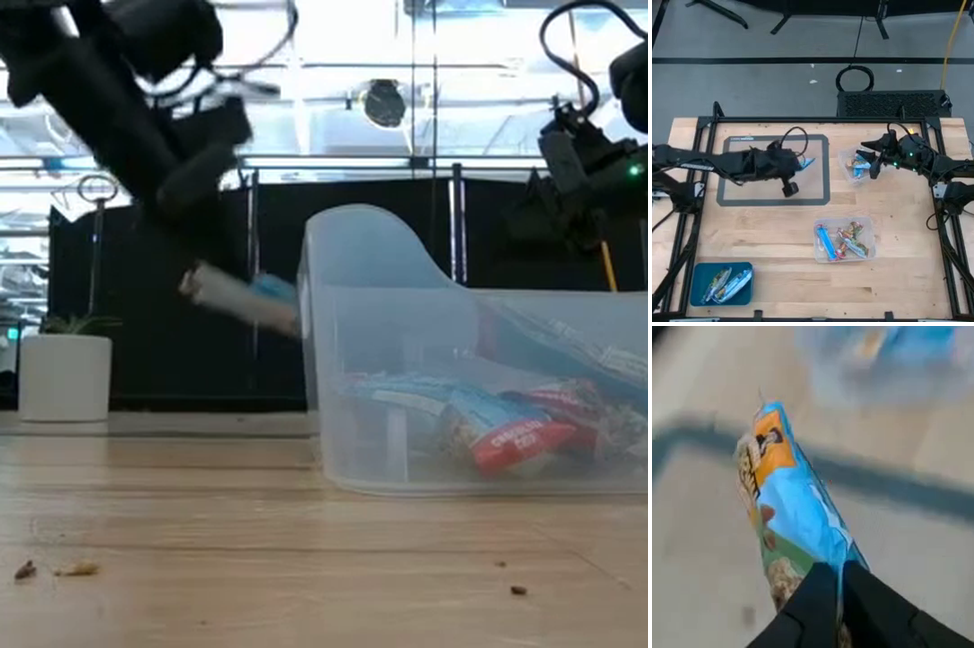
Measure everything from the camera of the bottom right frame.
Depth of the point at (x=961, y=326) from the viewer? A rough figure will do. 0.31 meters
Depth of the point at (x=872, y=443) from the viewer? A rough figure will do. 0.27 meters
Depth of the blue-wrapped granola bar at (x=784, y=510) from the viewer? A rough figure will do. 0.12 meters
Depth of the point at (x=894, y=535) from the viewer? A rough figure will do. 0.24 meters
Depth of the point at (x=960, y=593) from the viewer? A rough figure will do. 0.21 meters
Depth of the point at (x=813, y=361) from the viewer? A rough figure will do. 0.32 meters
